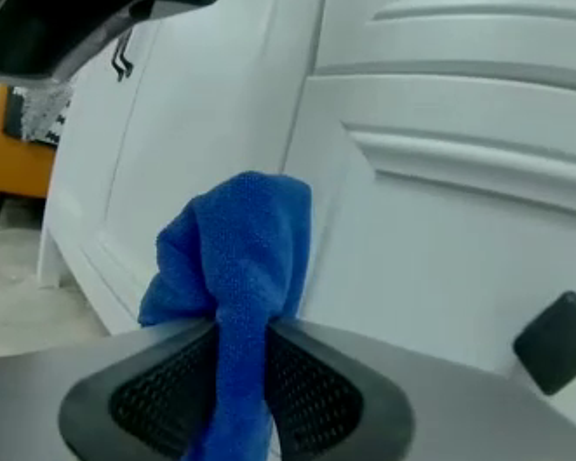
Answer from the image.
The z-distance from the camera to the surface at x=341, y=279 is 132 mm.
From the lens, the cloth at x=237, y=246 is about 102 mm away.
Of the surface at x=183, y=392 and the surface at x=392, y=253, the one farther from the camera is the surface at x=392, y=253.
The surface at x=312, y=390 is at a depth of 79 mm.
Between the surface at x=152, y=166 and the surface at x=265, y=336, the one closer to the camera is the surface at x=265, y=336.
From the viewpoint of this photo, the surface at x=0, y=233 is 596 mm away.
